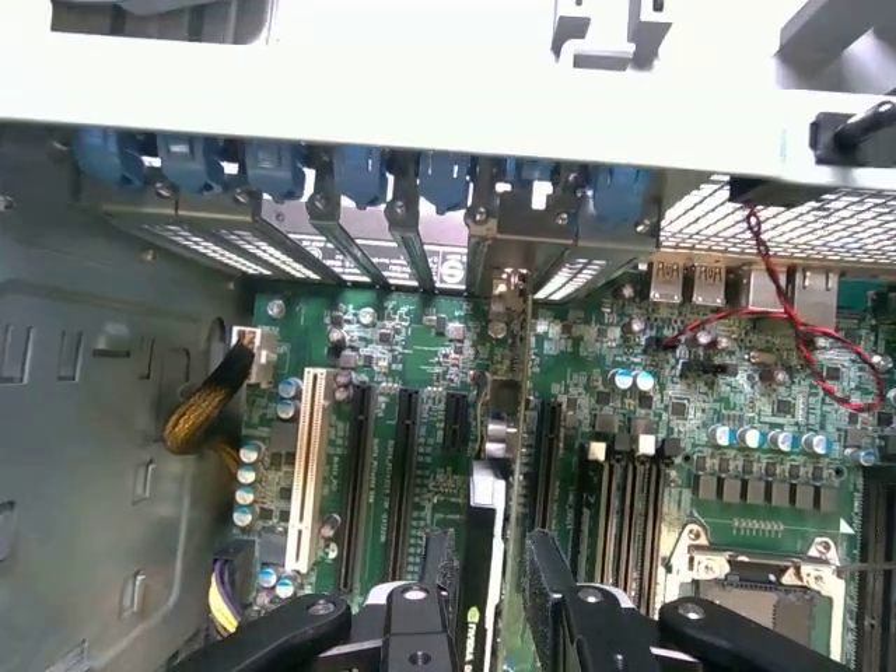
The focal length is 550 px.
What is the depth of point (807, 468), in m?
0.240
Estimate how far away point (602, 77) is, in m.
0.097
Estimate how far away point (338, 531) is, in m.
0.244
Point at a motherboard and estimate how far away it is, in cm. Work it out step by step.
Location: (692, 468)
Endpoints: (237, 482), (878, 463)
Size in pixels = sqrt((878 - 237)**2 + (482 - 463)**2) = 641 px
Actual size ~ 27.6 cm
Depth = focal length * actual size / size in pixels = 550 * 27.6 / 641 = 23.7 cm
